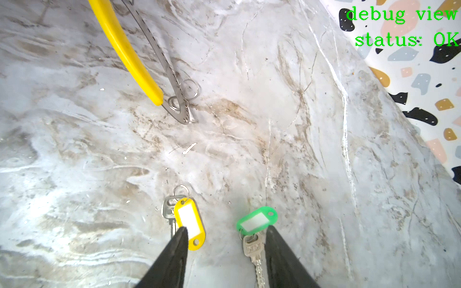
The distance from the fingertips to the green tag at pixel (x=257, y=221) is 85 mm.
